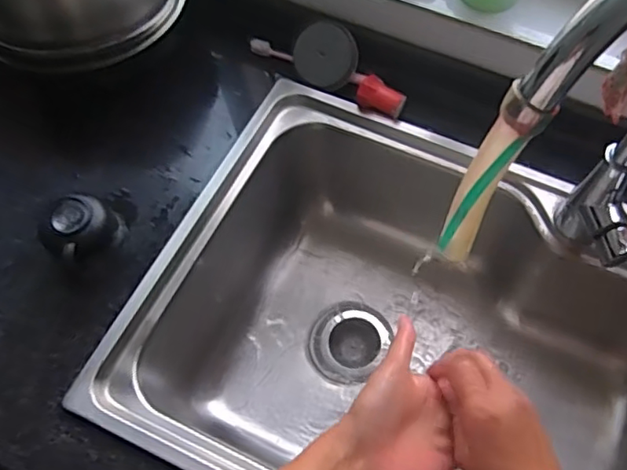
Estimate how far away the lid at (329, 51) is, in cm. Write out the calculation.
Edge pixels: (327, 19), (328, 92)
Actual size ≈ 9.0 cm
Size in pixels = sqrt((328 - 327)^2 + (92 - 19)^2) = 73 px
Focal length ≈ 590 px
Depth = focal length * actual size / size in pixels = 590 * 9.0 / 73 = 72.7 cm
